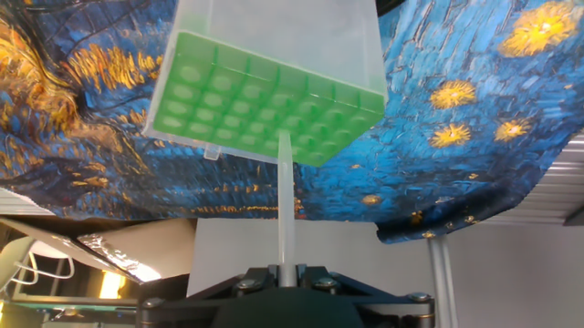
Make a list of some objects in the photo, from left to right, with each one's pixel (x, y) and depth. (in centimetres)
1. white chair: [12, 258], 296.2 cm
2. green pipette tip rack: [214, 92], 22.4 cm
3. starry night painting cloth: [484, 96], 45.1 cm

